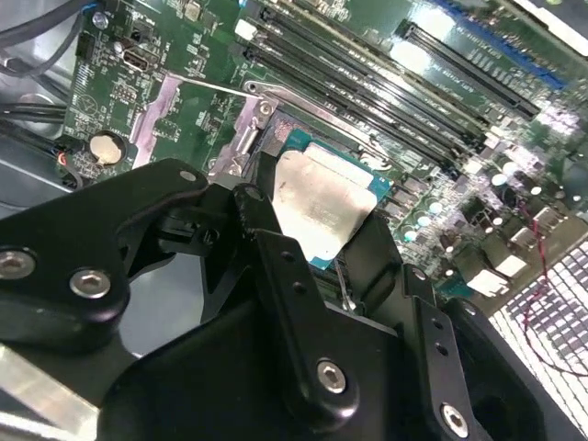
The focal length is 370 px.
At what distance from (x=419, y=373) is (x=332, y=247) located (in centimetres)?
8.3

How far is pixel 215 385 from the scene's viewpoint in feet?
0.201

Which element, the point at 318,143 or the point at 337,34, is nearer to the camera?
the point at 318,143

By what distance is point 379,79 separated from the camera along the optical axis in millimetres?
204

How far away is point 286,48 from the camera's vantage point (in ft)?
0.647

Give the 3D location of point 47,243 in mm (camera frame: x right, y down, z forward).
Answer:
(-45, 5, 66)

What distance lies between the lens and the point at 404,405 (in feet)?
0.245

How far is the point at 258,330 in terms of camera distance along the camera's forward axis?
7.6 cm

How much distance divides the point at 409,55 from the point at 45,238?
0.195 meters

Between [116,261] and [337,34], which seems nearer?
[116,261]

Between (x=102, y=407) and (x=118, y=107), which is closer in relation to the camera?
(x=102, y=407)

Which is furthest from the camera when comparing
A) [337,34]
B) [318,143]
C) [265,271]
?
[337,34]

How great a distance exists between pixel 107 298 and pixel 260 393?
1.23 inches

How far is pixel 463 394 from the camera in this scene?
77 mm

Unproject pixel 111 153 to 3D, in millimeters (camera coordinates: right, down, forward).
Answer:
(-116, -41, 233)

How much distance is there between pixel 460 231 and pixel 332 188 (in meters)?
0.154

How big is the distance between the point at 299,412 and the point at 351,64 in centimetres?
18.5

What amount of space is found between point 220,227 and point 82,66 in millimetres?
168

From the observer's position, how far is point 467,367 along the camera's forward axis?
10.5cm

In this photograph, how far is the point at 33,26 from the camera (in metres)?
0.155

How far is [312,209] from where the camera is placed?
14.9 centimetres

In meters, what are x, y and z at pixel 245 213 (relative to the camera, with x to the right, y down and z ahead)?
(-0.014, -0.001, 0.106)

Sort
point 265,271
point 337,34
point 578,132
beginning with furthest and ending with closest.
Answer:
point 578,132 > point 337,34 > point 265,271
